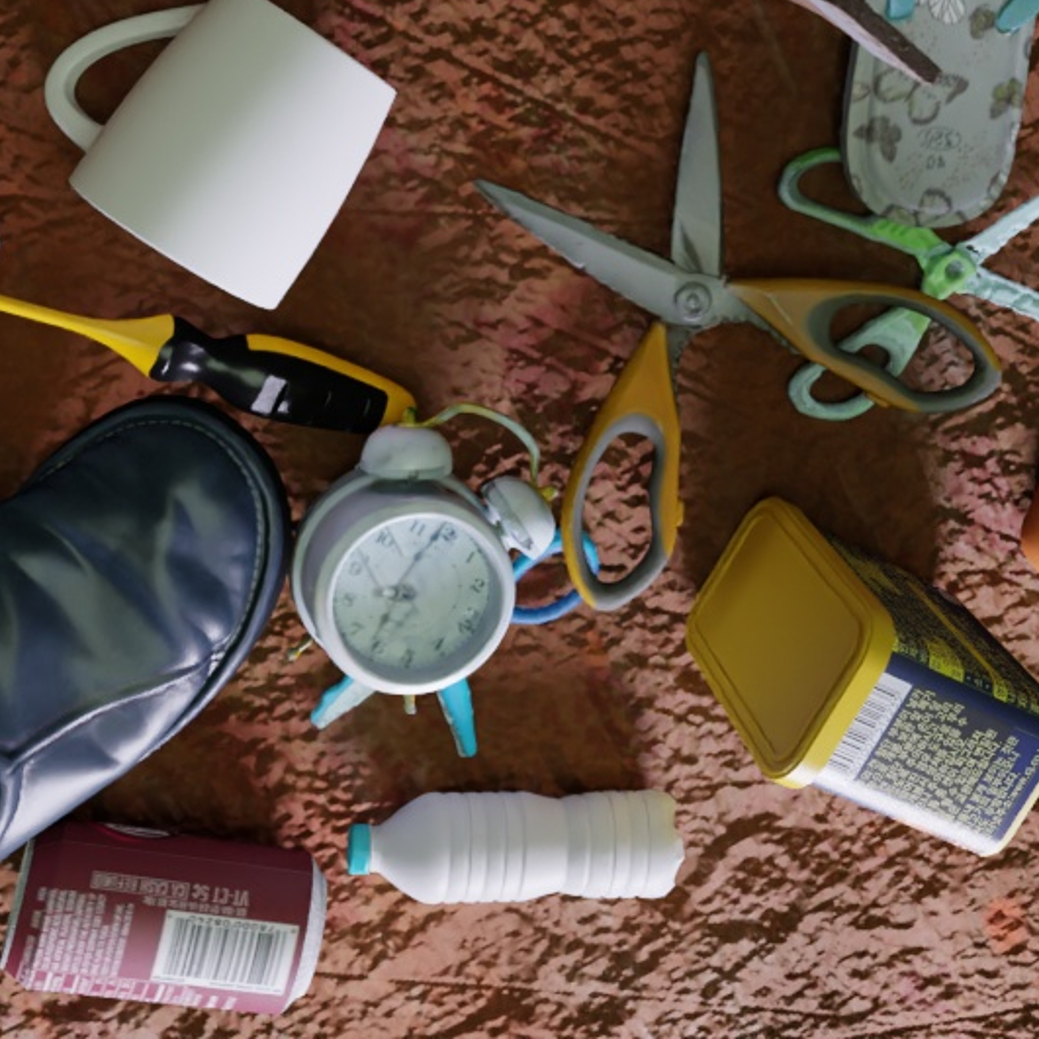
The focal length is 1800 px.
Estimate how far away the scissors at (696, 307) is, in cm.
71.1
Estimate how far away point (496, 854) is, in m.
0.726
